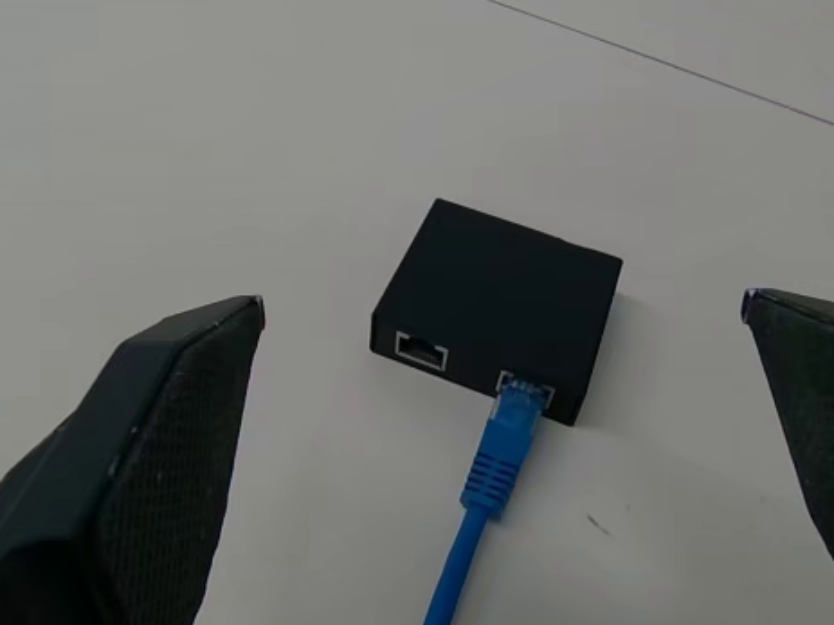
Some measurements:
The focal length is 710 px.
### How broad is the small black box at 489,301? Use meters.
approx. 0.05 m

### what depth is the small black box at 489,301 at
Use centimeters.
approx. 16 cm

